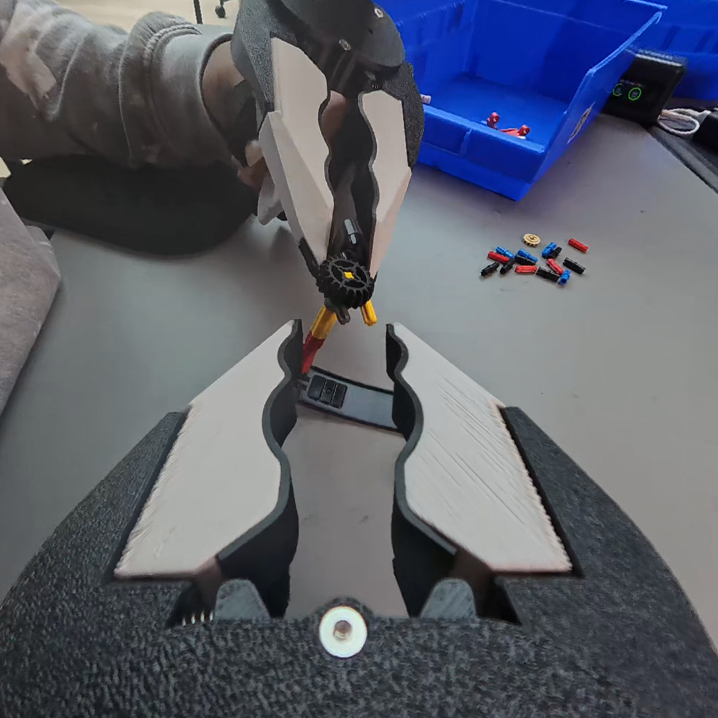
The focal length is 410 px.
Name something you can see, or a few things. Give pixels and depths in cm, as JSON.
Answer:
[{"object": "small gear assembly", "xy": [344, 285], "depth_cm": 14.1}, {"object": "bench", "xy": [547, 379], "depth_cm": 24.9}]

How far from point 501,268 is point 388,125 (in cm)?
14.9

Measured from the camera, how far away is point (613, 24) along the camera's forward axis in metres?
0.463

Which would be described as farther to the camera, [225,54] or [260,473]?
[225,54]

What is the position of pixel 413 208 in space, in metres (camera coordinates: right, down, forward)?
(0.046, -0.127, 0.354)

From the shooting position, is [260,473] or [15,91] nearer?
[260,473]

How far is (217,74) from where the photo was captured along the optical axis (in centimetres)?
26.0

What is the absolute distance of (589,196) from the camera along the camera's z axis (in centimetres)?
39.0

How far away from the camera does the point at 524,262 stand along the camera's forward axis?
0.315 meters

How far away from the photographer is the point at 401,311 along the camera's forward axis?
274 mm

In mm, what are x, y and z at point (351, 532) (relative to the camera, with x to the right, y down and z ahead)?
(-4, 78, 183)

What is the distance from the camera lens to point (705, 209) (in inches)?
15.51

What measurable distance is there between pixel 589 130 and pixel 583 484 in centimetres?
54.7

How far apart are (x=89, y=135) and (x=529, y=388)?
360 millimetres

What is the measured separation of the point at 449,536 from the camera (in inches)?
2.65

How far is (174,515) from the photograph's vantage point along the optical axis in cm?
6.9

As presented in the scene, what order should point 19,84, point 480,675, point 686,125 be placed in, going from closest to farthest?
point 480,675, point 19,84, point 686,125

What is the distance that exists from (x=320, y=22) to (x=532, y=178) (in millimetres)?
218
